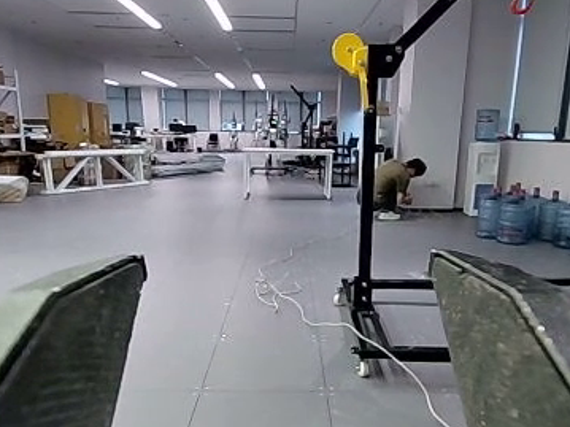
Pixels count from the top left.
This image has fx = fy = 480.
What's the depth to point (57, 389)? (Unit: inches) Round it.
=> 3 inches.
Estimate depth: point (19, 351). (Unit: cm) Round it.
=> 6 centimeters.
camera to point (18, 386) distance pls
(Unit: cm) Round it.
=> 6 centimeters.
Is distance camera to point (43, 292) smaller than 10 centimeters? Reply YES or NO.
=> YES.
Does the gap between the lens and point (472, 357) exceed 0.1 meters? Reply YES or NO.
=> NO.
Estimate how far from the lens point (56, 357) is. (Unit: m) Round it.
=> 0.07 meters.
